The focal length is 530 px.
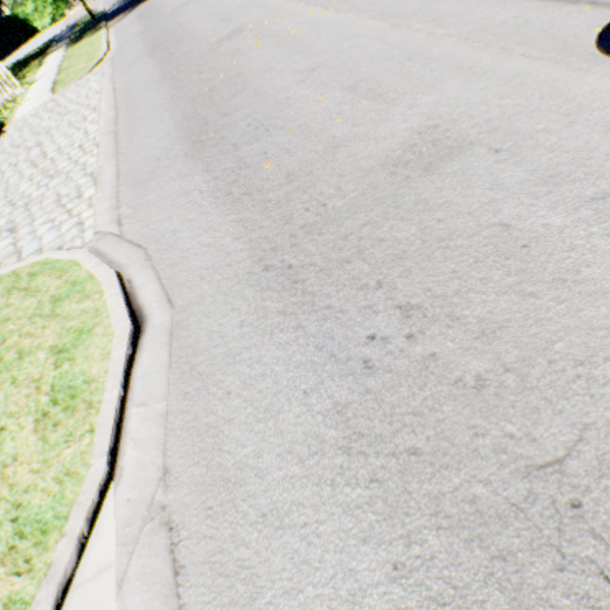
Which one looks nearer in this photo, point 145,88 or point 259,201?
point 259,201

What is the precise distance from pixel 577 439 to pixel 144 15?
72.9ft

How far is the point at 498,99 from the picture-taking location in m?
4.53

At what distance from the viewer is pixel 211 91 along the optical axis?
8395 mm

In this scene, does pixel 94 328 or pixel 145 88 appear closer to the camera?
pixel 94 328

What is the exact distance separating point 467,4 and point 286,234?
4.19 meters

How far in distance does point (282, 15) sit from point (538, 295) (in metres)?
9.11

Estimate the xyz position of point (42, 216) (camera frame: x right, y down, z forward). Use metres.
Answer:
(-3.94, -1.34, 7.70)

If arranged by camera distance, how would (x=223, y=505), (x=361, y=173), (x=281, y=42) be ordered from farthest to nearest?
(x=281, y=42)
(x=361, y=173)
(x=223, y=505)

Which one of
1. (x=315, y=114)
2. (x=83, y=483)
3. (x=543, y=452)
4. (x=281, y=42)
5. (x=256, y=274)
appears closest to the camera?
(x=543, y=452)

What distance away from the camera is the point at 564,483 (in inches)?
93.9

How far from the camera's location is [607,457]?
2375 mm

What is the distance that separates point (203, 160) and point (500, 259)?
4.35 meters

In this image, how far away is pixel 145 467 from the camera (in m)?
3.50

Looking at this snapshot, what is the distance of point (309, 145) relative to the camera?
5535 millimetres

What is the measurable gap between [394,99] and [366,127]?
495mm

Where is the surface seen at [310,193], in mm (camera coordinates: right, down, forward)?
(52, -1065, 4872)

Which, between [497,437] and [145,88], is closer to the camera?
[497,437]

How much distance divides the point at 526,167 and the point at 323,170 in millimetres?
1938

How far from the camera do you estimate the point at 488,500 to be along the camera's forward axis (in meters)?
2.48

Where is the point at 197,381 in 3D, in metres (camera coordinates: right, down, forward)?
(-0.76, 0.52, 3.82)

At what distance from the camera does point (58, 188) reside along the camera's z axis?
8309 mm

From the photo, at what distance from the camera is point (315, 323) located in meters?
3.67
